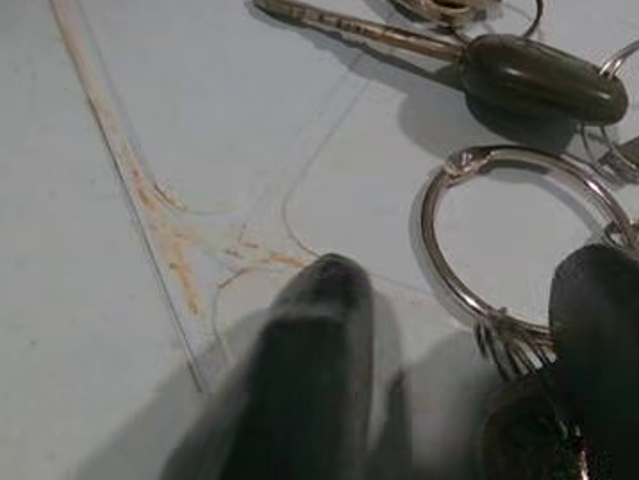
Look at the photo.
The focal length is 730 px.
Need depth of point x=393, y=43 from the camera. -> Around 15.6 centimeters.
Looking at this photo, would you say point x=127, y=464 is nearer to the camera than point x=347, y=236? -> Yes.
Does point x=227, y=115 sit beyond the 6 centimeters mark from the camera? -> Yes.
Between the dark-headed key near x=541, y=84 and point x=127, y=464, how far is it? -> Around 10.3 centimeters.
